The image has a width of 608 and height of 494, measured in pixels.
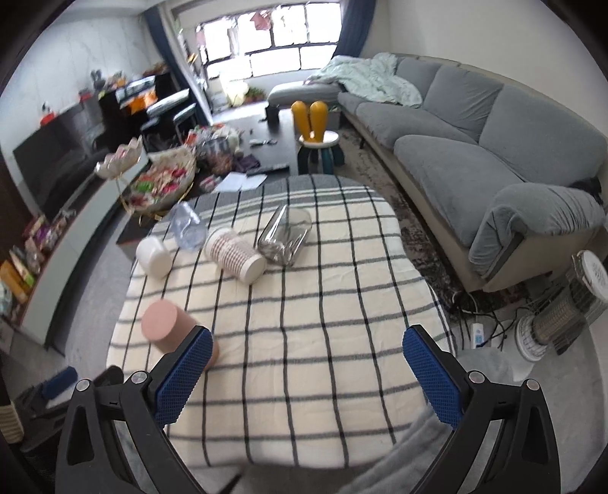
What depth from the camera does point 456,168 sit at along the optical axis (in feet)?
2.377

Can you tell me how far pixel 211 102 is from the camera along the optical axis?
348.3cm

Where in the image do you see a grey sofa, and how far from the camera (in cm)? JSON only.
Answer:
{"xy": [494, 152], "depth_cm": 86.8}

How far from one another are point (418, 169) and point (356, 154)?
95.6 cm

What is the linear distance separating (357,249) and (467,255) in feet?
1.625

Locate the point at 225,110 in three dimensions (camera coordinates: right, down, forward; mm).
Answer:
(-1520, -2813, 3515)

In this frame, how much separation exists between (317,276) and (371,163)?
148.4 centimetres

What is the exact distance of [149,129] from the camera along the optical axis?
1.765 meters

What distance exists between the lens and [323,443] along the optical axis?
22.0cm

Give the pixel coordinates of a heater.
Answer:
(562, 311)

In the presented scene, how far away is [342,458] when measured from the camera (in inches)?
8.07

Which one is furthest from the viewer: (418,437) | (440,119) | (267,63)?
(267,63)

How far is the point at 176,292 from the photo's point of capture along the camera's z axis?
382 millimetres

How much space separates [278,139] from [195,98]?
250.5 cm

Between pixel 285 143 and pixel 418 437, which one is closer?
pixel 418 437

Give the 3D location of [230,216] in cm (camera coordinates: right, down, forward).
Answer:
(-17.3, -10.3, 50.3)

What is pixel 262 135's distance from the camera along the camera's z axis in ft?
3.568

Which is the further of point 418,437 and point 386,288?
point 386,288

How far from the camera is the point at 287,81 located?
3.539m
